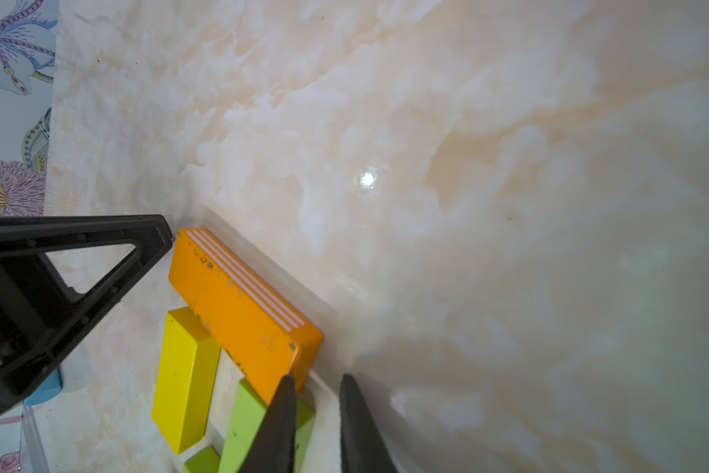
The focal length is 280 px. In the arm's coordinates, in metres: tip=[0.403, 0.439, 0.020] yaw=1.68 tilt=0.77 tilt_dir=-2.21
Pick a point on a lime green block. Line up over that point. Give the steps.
Lime green block: at (250, 408)
Going straight down, the gripper lands at: (332, 392)
Gap right in the picture ≈ -0.027 m
Gap up in the picture ≈ -0.007 m
Picture right, in the arm's axes = (cos(yaw), sin(yaw)) = (cos(1.68), sin(1.68)) = (-0.109, 0.994)
Picture up, in the arm's axes = (-sin(yaw), cos(yaw)) = (-0.994, -0.109)
Move = gap right * picture right + gap up * picture up = -0.027 * (-0.109, 0.994) + (-0.007) * (-0.994, -0.109) = (0.010, -0.026) m
Goal = tip + move = (0.403, 0.439) + (0.010, -0.026) = (0.413, 0.413) m
Length of the move = sqrt(0.010^2 + (-0.026)^2) = 0.028 m
Lined up to begin with (within 0.02 m)? 0.028 >= 0.02, so no
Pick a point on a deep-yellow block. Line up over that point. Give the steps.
Deep-yellow block: at (192, 349)
Going straight down, the gripper lands at: (332, 392)
Gap right in the picture ≈ -0.068 m
Gap up in the picture ≈ 0.004 m
Picture right, in the arm's axes = (cos(yaw), sin(yaw)) = (cos(1.68), sin(1.68)) = (-0.109, 0.994)
Picture up, in the arm's axes = (-sin(yaw), cos(yaw)) = (-0.994, -0.109)
Move = gap right * picture right + gap up * picture up = -0.068 * (-0.109, 0.994) + 0.004 * (-0.994, -0.109) = (0.003, -0.068) m
Goal = tip + move = (0.403, 0.439) + (0.003, -0.068) = (0.406, 0.371) m
Length of the move = sqrt(0.003^2 + (-0.068)^2) = 0.068 m
Lined up to begin with (within 0.02 m)? 0.068 >= 0.02, so no
